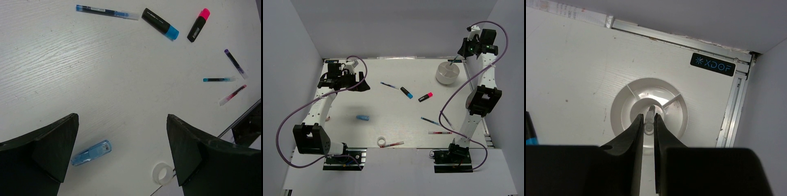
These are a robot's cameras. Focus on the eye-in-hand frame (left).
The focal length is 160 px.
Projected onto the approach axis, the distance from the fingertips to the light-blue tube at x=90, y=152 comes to 4.0cm.
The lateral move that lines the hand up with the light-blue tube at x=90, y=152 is 7.0cm to the left.
